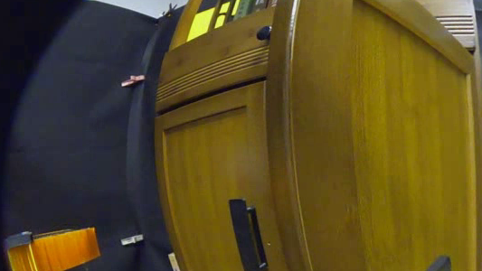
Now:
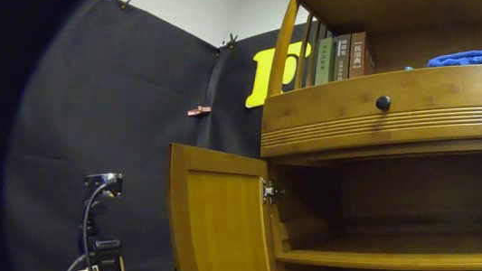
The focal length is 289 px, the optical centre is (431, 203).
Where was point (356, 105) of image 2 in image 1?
[241, 41]
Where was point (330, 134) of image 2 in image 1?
[214, 76]
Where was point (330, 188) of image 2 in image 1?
hidden
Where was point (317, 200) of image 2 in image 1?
hidden
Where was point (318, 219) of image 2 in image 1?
hidden
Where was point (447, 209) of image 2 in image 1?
hidden
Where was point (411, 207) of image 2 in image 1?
hidden
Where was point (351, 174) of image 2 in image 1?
hidden
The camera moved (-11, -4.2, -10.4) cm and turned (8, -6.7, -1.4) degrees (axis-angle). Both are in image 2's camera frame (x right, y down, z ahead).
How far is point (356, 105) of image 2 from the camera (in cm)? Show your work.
In image 1: (241, 41)
Lens distortion: too large to triangulate
Estimated depth ≈ 47.7 cm
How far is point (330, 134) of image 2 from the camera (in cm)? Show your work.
In image 1: (214, 76)
Lens distortion: too large to triangulate
Estimated depth ≈ 48.2 cm
